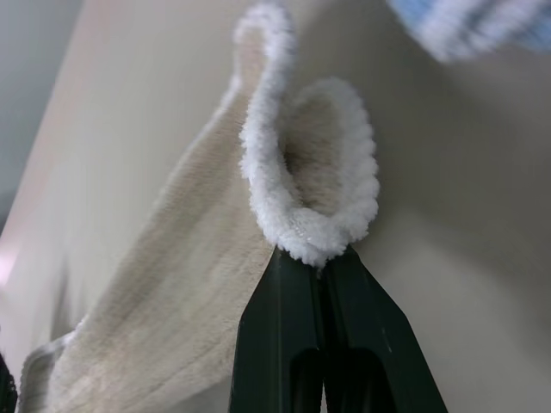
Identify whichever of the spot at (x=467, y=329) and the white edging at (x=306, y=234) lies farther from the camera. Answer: the spot at (x=467, y=329)
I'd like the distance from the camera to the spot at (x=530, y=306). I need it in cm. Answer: 9.2 cm
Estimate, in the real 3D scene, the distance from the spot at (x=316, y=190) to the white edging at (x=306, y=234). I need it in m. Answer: 0.029 m
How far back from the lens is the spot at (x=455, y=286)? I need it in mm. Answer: 103 mm
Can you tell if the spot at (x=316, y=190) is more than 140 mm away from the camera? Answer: no
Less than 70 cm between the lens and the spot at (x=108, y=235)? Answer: yes
